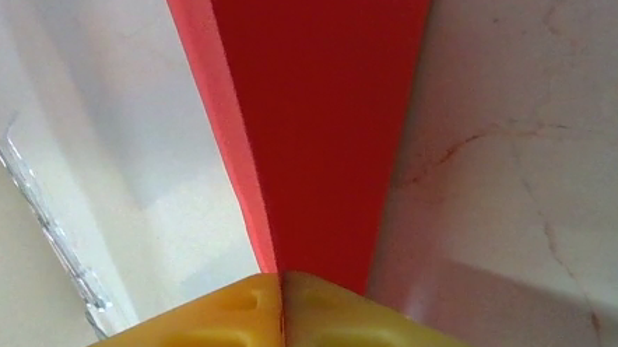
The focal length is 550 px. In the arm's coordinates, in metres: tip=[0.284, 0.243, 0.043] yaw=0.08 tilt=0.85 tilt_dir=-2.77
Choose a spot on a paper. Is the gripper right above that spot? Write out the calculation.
Paper: pixel (320, 79)
Going straight down, the gripper lands at: (348, 247)
Offset right in the image ~ -0.008 m
Offset up in the image ~ 0.036 m
Image right, in the arm's axes = (cos(yaw), sin(yaw)) = (cos(0.08), sin(0.08)) = (0.997, 0.080)
Image up, in the arm's axes = (-sin(yaw), cos(yaw)) = (-0.080, 0.997)
Move = offset right * image right + offset up * image up = -0.008 * (0.997, 0.080) + 0.036 * (-0.080, 0.997) = (-0.011, 0.035) m
Goal = tip + move = (0.284, 0.243) + (-0.011, 0.035) = (0.273, 0.278) m
Distance to move = sqrt((-0.011)**2 + 0.035**2) = 0.037 m
Lined up (within 0.02 m)? 0.037 >= 0.02, so no
